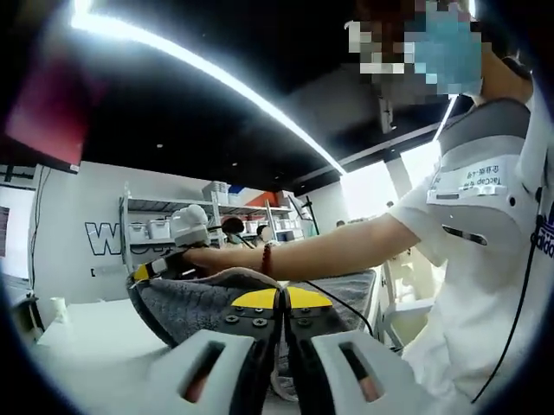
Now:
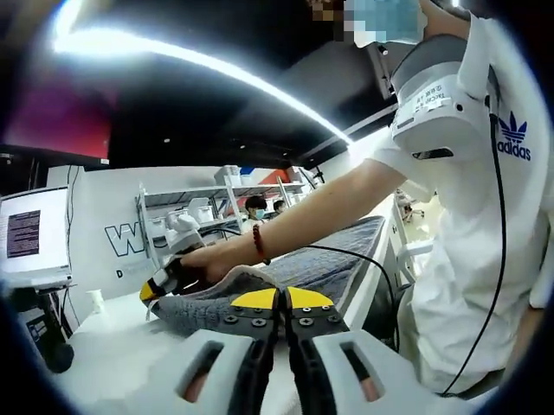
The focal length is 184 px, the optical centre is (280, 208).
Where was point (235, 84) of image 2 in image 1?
[238, 99]
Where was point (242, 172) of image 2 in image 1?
[231, 190]
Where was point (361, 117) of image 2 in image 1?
[357, 148]
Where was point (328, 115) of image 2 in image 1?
[326, 143]
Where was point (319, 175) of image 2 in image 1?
[308, 204]
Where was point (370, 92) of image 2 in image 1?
[370, 124]
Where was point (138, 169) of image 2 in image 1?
[127, 168]
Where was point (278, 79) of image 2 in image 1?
[282, 100]
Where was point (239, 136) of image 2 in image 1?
[233, 152]
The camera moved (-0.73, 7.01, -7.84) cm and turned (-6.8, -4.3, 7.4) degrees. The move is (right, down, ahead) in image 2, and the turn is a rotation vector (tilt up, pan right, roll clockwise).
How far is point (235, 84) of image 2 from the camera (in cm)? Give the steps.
Match in image 1: (238, 99)
Lens distortion: too large to triangulate
Depth by eye ≈ 217.2 cm
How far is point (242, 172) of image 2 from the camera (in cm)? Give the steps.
Match in image 1: (231, 190)
Lens distortion: small
Corrected for the turn = (231, 190) rotated by (6.8, 4.3, -7.4) degrees = (242, 174)
Shift in y = 174 − 172 = 2 px, too small to triangulate
Depth by eye ≈ 431.9 cm
